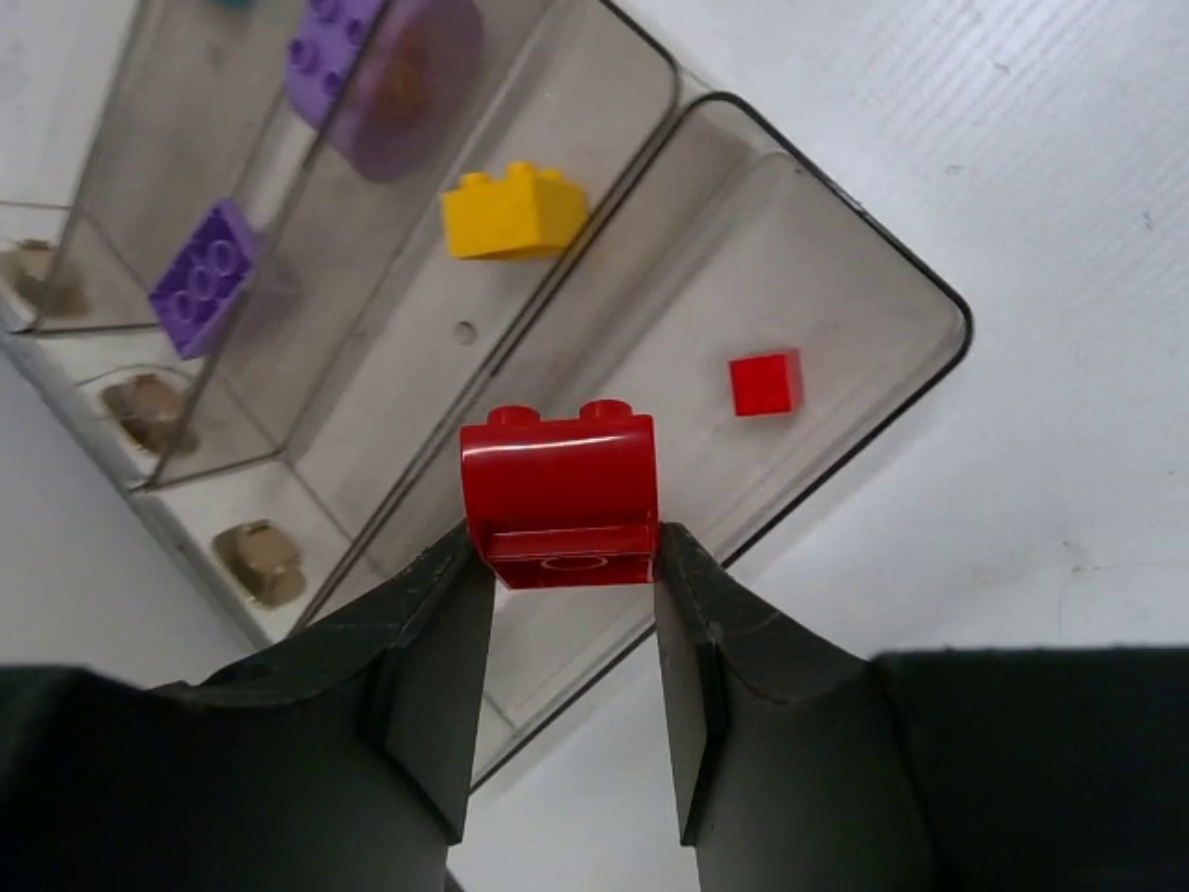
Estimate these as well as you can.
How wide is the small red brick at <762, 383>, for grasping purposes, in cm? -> 2.0
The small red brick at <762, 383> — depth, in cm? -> 19.7
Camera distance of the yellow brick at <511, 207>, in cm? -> 20.3
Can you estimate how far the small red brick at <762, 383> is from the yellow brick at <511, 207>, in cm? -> 8.5
